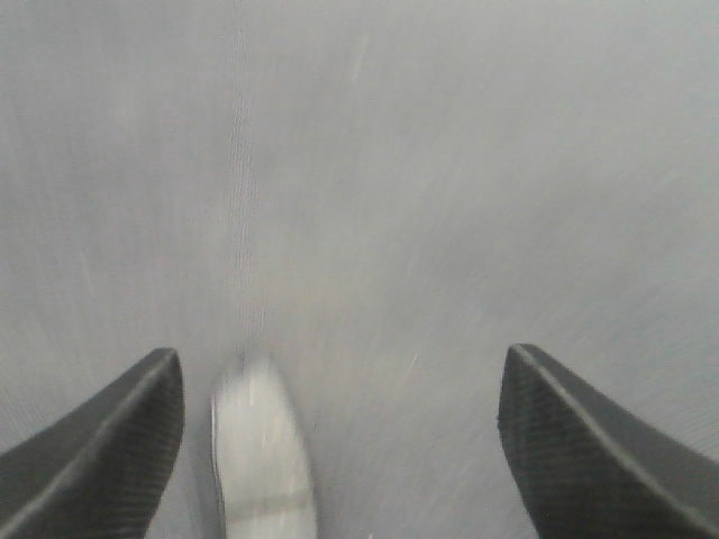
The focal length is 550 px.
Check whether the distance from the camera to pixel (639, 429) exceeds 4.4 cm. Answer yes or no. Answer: Yes
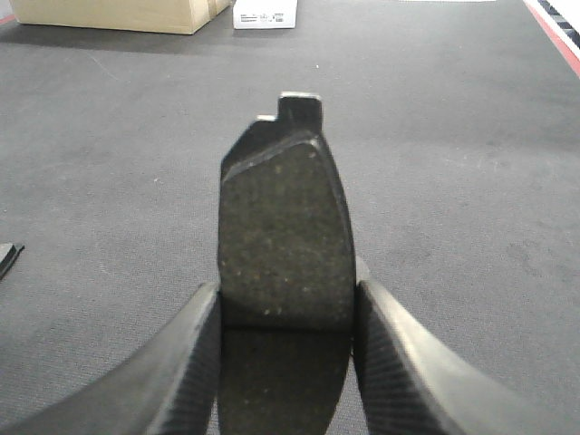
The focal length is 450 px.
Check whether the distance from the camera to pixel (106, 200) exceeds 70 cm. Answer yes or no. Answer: No
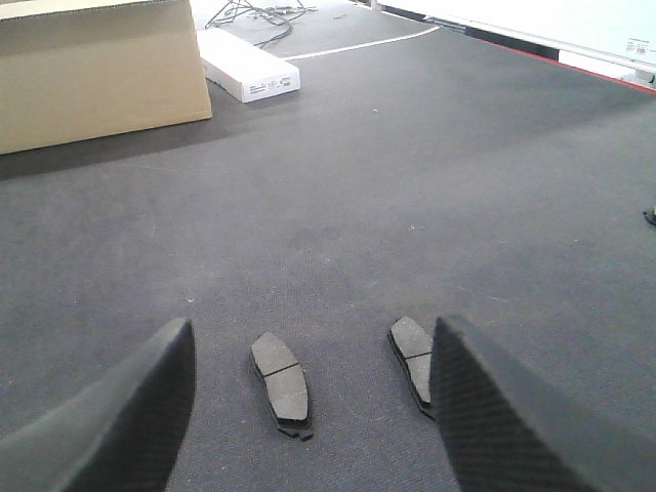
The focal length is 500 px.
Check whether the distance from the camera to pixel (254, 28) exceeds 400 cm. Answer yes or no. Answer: No
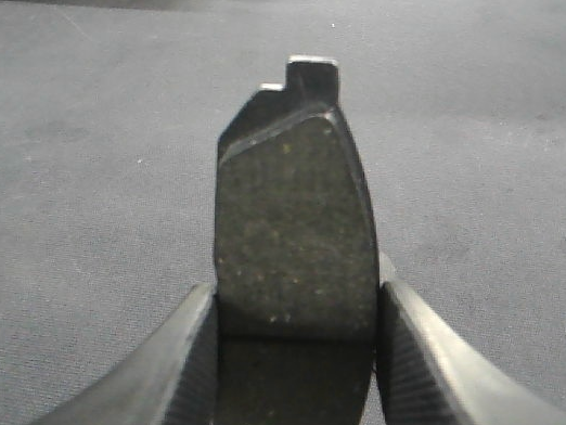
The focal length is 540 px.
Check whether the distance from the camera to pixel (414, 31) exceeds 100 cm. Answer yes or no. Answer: No
